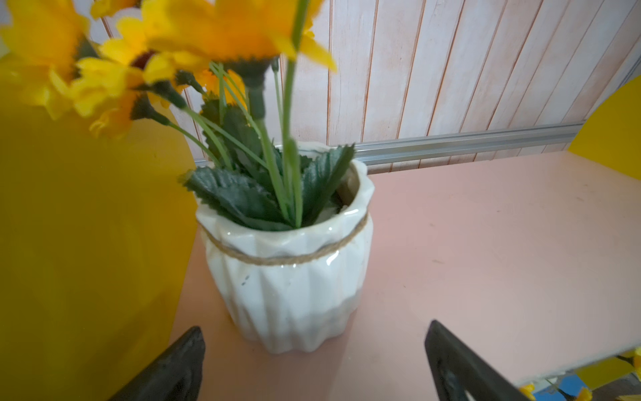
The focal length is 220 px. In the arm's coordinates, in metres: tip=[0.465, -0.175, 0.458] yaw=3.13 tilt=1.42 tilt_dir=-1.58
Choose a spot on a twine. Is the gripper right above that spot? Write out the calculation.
Twine: pixel (330, 248)
Spot straight below the gripper: (316, 368)
Error right in the image ≈ 0.007 m
Error up in the image ≈ 0.012 m
Image right, in the arm's axes = (cos(yaw), sin(yaw)) = (cos(3.13), sin(3.13)) = (-1.000, 0.012)
Image up, in the arm's axes = (-sin(yaw), cos(yaw)) = (-0.012, -1.000)
Move = error right × image right + error up × image up = 0.007 × (-1.000, 0.012) + 0.012 × (-0.012, -1.000) = (-0.007, -0.012) m
Goal = tip + move = (0.465, -0.175) + (-0.007, -0.012) = (0.458, -0.187) m
Distance to move = √((-0.007)² + (-0.012)²) = 0.014 m
Lined up (within 0.02 m)? 0.014 < 0.02, so yes
